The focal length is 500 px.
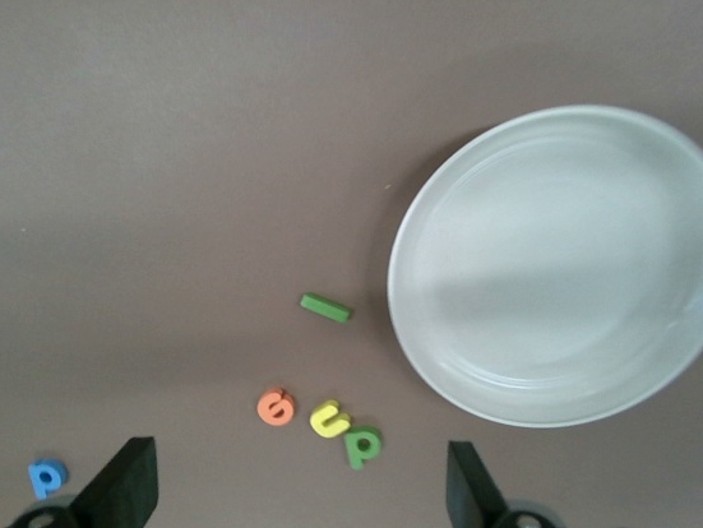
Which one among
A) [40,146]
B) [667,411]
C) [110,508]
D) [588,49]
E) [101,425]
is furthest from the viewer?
[101,425]

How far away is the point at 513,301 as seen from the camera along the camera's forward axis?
1.039 ft

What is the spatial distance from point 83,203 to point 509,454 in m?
0.344

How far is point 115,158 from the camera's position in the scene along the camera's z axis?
306 millimetres

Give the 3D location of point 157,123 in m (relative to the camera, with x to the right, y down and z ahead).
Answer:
(-0.118, -0.086, 0.298)

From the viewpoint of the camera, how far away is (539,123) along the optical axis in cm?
26.9

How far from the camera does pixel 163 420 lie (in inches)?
14.38

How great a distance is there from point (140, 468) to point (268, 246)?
0.197 m

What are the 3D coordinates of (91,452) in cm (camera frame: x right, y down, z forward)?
(-20.5, 14.8, 37.8)

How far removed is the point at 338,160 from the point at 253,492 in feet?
0.874

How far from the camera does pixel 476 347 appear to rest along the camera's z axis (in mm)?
327

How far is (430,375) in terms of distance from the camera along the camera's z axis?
0.311 metres

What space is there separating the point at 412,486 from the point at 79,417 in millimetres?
260

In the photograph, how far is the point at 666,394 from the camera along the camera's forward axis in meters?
0.338

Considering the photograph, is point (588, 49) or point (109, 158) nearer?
point (588, 49)

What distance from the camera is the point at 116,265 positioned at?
1.077ft

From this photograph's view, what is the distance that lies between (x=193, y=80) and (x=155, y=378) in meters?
0.208

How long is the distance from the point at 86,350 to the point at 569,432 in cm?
35.2

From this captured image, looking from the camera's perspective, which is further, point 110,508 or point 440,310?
point 440,310

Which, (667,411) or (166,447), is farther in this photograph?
(166,447)

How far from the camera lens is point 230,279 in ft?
1.075

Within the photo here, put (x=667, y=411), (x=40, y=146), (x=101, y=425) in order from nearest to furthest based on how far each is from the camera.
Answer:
(x=40, y=146), (x=667, y=411), (x=101, y=425)

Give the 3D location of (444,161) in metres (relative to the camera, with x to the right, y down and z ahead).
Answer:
(0.055, -0.061, 0.297)
